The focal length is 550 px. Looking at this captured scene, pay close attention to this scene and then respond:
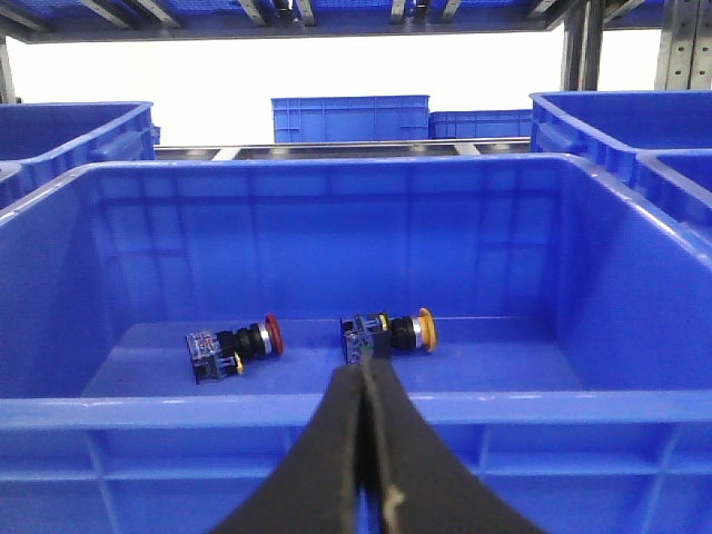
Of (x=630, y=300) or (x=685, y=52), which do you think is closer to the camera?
(x=630, y=300)

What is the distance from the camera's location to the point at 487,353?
48.3cm

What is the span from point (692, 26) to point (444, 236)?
1186 millimetres

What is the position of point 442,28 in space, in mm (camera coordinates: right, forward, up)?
(338, 2075, 850)

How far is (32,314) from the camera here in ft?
1.25

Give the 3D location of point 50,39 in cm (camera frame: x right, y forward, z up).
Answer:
(-113.5, 207.8, 80.7)

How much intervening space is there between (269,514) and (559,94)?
813 millimetres

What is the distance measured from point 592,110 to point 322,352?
1.779 feet

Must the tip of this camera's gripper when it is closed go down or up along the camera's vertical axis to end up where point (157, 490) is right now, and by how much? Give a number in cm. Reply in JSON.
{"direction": "down", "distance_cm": 5.6}

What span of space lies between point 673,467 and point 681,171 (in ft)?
1.17

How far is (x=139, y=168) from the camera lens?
47.3 centimetres

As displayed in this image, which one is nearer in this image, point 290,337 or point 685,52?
point 290,337

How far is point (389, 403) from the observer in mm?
93

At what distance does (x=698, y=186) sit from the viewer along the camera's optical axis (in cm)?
39.1

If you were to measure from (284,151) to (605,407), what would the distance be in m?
1.03

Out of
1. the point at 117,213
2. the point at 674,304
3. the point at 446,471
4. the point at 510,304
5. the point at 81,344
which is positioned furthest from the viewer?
the point at 510,304

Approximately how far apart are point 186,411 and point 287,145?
40.60 inches

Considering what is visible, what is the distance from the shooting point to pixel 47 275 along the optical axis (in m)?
0.40

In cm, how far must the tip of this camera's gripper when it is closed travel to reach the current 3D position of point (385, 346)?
35.5

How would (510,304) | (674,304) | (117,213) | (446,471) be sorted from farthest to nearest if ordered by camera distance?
(510,304), (117,213), (674,304), (446,471)

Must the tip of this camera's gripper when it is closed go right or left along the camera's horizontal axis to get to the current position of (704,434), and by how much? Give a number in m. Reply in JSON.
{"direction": "right", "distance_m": 0.122}

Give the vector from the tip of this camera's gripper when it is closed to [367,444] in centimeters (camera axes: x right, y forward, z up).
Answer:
(0.0, -2.3, -0.1)

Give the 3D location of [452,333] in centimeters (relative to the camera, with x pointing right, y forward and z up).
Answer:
(9.3, 51.0, -7.4)

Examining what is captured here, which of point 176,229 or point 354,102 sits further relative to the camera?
point 354,102

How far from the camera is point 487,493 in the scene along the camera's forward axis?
0.228 ft

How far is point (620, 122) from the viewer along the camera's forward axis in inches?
30.55

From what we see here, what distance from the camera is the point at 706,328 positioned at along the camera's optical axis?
0.29 meters
